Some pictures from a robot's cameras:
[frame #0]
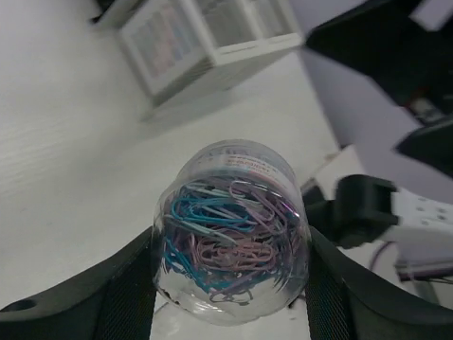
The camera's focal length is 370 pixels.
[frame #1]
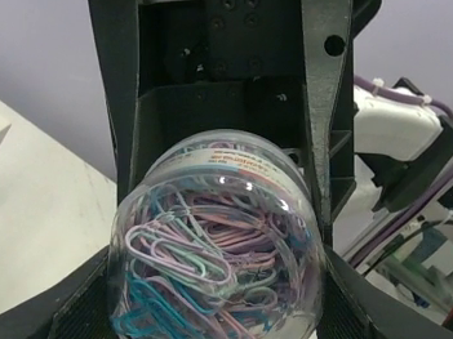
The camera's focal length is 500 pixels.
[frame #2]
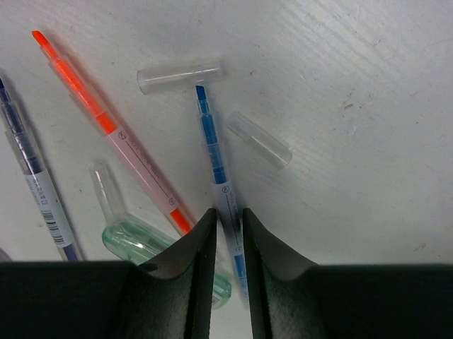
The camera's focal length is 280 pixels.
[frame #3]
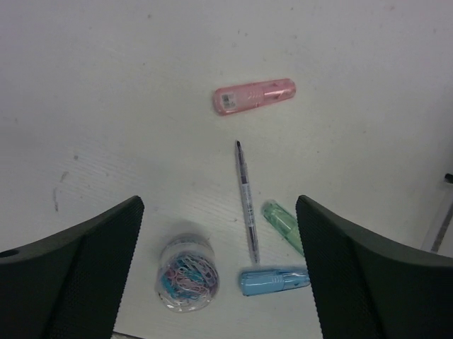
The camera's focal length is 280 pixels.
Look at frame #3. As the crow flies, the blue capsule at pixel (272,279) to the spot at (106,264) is 23.3 centimetres.
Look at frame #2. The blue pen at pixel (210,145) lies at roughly 12.6 centimetres from the camera.
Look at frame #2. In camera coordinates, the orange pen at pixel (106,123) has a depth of 12.0 centimetres.
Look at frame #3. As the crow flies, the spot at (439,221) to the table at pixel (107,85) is 41.2 centimetres.
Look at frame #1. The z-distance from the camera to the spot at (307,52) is 19.1 centimetres.
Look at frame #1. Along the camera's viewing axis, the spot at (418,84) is 71.3 centimetres out.
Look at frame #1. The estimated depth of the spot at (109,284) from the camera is 11.9 centimetres.
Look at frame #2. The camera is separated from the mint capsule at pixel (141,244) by 15.5 centimetres.
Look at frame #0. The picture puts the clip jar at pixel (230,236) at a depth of 12.1 centimetres.
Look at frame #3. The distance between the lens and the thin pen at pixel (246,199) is 29.3 centimetres.
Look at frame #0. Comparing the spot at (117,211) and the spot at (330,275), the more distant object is the spot at (117,211).
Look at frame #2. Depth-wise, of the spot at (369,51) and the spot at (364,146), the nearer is the spot at (369,51).
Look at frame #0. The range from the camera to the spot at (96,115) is 36.5 centimetres.
